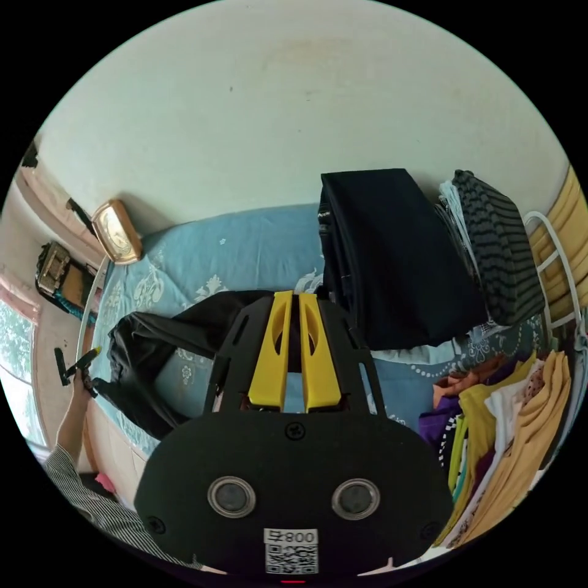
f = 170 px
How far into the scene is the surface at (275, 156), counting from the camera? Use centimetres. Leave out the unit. 36.5
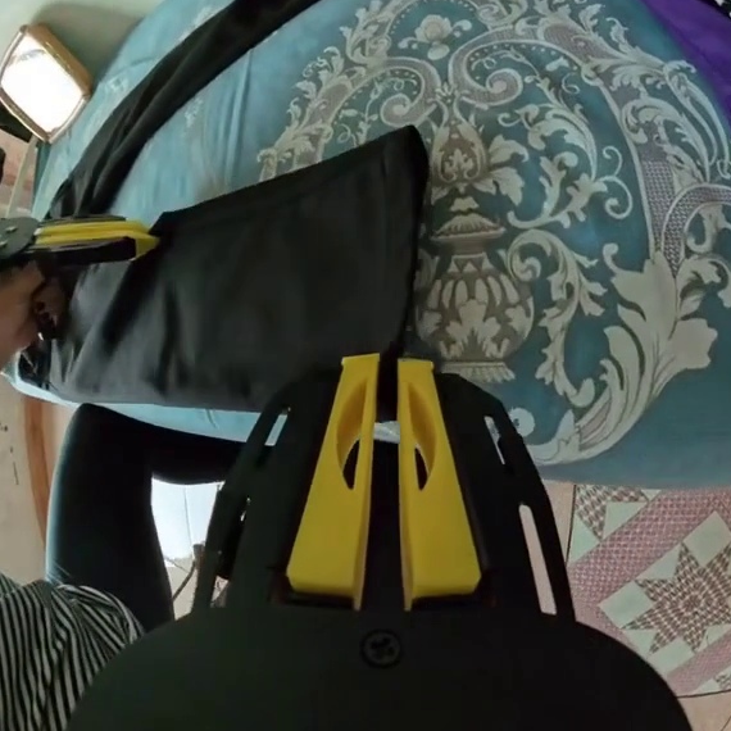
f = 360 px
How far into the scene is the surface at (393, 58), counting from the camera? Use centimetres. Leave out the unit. 21.9
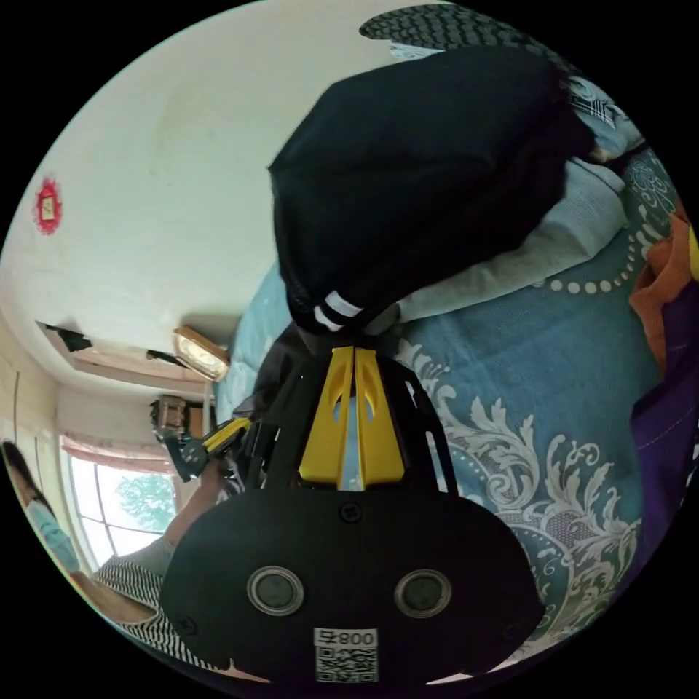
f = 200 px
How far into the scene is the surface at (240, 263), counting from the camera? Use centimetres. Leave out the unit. 56.2
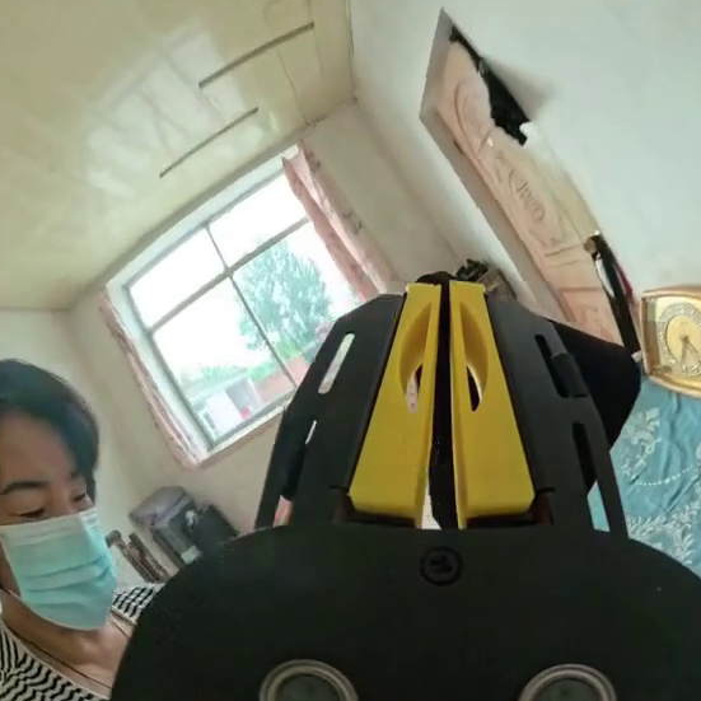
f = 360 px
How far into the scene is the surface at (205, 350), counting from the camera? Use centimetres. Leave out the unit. 381.5
